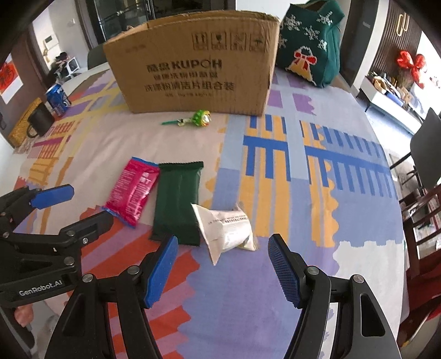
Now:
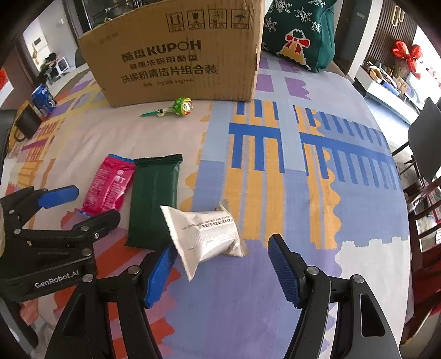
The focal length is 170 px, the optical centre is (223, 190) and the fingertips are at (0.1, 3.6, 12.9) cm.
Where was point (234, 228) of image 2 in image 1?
[248, 225]
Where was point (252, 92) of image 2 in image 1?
[264, 108]
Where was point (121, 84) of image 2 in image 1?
[144, 92]
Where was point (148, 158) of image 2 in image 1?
[172, 164]
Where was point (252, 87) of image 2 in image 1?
[265, 104]
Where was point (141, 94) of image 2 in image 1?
[161, 102]
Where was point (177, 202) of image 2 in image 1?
[199, 203]
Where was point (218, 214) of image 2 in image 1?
[236, 213]
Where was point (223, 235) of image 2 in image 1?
[241, 230]
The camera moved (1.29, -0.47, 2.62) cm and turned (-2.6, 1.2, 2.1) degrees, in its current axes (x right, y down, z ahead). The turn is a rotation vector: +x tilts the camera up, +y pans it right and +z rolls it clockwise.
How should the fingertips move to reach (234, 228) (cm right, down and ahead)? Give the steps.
Match in image 1: (248, 225)
Lens distortion: small
Corrected for the turn = (248, 225) rotated by (2.6, -1.2, -2.1) degrees = (245, 216)
Shift in y = 216 - 228 = -12 px
Pixels from centre = 216 - 190 = 26 px
Depth = (focal length × move down - pixels from centre × move ahead) / shift = (170 × (-0.47) - 26 × 2.62) / (-12) = (-79.9 - 68.12) / (-12) = -148.02 / (-12) = 12.3 cm
Right of the camera = (x - centre x) × depth / focal length = (234 - 223) × 12.3 / 170 = 0.8 cm
Down from the camera = (y - centre y) × depth / focal length = (228 - 190) × 12.3 / 170 = 2.7 cm
From the fingertips = (right, down, depth) - fingertips = (0.8, 2.7, 12.3) - (0.1, 3.6, 12.9) = (0.7, -0.9, -0.6) cm
Between the fingers? yes
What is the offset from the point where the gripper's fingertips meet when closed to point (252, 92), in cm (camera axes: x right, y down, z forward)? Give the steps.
Match in image 1: (264, 108)
Lens distortion: too large to triangulate
Depth ≈ 19.1 cm
Right of the camera ≈ 3.8 cm
Down from the camera ≈ -12.6 cm
From the fingertips = (right, down, depth) - fingertips = (3.8, -12.6, 19.1) - (0.1, 3.6, 12.9) = (3.7, -16.2, 6.2) cm
Between the fingers? no
